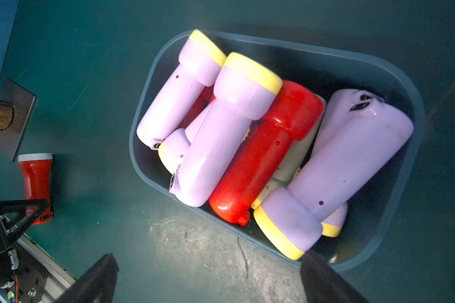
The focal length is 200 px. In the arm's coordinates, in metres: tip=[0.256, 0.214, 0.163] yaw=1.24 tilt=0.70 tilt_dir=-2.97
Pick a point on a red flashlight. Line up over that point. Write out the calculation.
Red flashlight: at (294, 113)
Spot straight below the gripper: (244, 235)
Offset right in the image ~ 0.043 m
Offset up in the image ~ 0.092 m
Image right, in the arm's axes = (cos(yaw), sin(yaw)) = (cos(1.24), sin(1.24)) = (0.325, 0.946)
Image up, in the arm's axes = (-sin(yaw), cos(yaw)) = (-0.946, 0.325)
Move = offset right * image right + offset up * image up = 0.043 * (0.325, 0.946) + 0.092 * (-0.946, 0.325) = (-0.073, 0.071) m
Target = tip + move = (0.256, 0.214) + (-0.073, 0.071) = (0.183, 0.285) m
Length of the move = sqrt((-0.073)**2 + 0.071**2) = 0.102 m
Lined up before the move (within 0.02 m)? 0.102 >= 0.02, so no
